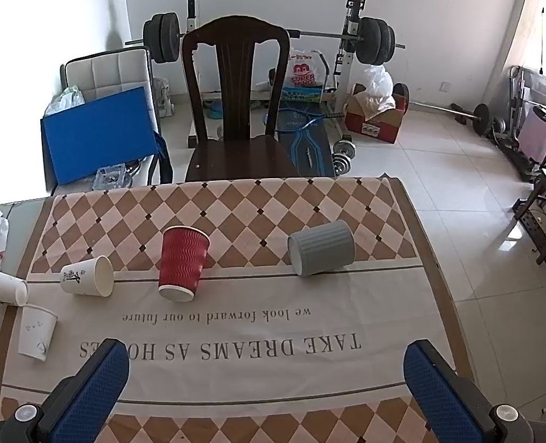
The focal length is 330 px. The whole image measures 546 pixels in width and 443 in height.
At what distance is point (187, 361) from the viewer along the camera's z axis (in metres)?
0.482

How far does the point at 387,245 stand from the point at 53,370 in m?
0.691

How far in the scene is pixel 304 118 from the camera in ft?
6.471

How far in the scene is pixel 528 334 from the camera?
1.248 meters

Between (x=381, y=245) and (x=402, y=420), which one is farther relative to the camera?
(x=381, y=245)

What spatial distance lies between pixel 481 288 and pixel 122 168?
5.756 feet

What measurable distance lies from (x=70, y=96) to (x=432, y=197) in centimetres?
197.5

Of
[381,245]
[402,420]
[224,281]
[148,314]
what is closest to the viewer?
[402,420]

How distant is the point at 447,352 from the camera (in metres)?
0.503

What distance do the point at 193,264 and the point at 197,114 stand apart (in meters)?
0.966

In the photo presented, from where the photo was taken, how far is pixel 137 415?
16.26 inches

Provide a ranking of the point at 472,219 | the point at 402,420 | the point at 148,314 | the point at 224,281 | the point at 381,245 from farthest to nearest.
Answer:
the point at 472,219 → the point at 381,245 → the point at 224,281 → the point at 148,314 → the point at 402,420

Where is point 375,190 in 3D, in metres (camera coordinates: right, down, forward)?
(0.247, -0.078, 0.769)

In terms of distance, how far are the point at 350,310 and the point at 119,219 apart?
512mm

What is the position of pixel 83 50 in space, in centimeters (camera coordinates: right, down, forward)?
(-94.9, -89.4, 131.4)

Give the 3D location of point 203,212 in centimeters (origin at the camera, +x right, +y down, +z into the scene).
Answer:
(-14.7, -2.0, 69.1)

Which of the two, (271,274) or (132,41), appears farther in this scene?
(132,41)

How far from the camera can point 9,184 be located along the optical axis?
0.836 m

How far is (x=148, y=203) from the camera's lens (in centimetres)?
70.2

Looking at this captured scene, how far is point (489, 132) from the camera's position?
2.430m

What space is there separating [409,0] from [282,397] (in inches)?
100.71

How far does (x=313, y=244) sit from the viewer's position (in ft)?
1.820
